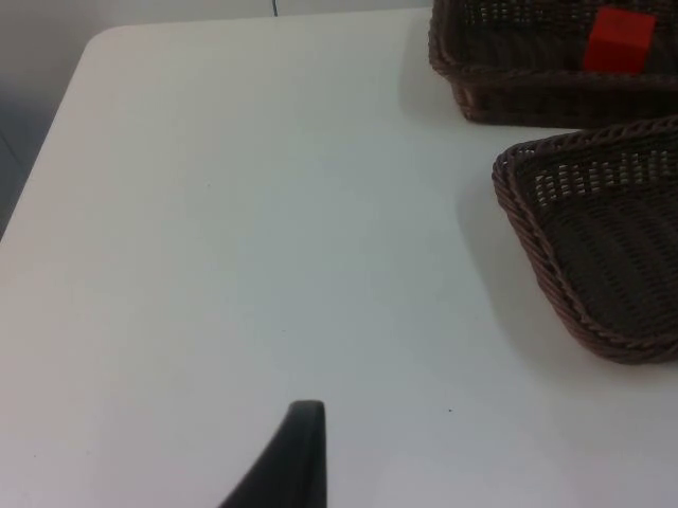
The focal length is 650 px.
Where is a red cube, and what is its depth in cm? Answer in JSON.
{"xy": [620, 39], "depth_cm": 55.7}
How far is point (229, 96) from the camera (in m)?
0.66
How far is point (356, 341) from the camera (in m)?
0.46
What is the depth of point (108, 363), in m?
0.46
